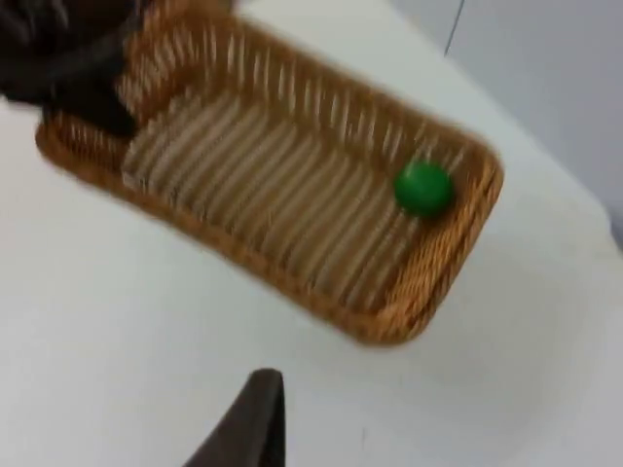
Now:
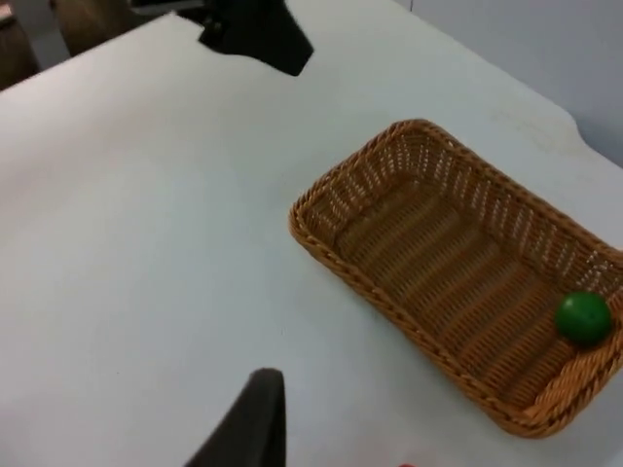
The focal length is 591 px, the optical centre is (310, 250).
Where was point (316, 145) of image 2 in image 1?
hidden
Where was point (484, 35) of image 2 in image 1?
[526, 105]
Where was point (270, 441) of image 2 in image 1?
on the gripper
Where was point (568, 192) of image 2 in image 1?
[592, 314]
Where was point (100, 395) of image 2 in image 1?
out of view
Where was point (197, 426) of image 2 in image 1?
out of view
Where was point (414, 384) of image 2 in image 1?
out of view
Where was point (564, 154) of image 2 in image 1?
[593, 264]
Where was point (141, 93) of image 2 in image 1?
hidden
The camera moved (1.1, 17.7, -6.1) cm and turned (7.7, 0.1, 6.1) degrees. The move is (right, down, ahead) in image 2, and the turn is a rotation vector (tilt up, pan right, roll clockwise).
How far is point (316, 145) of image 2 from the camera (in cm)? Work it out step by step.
Same point in image 1: hidden, so can't triangulate
Depth by eye ≈ 69.0 cm
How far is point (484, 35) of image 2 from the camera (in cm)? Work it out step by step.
Same point in image 1: (526, 105)
Lens distortion: small
Corrected for the turn = (526, 105) rotated by (-7.7, -0.1, -6.1) degrees = (507, 166)
Shift in y = 166 - 35 = 131 px
Pixels from centre = 166 - 250 = -84 px
Depth = (focal length × move down - pixels from centre × move ahead) / shift = (591 × 17.7 - (-84) × (-6.1)) / 131 = (10460.7 - 512.4) / 131 = 9948.3 / 131 = 75.9 cm
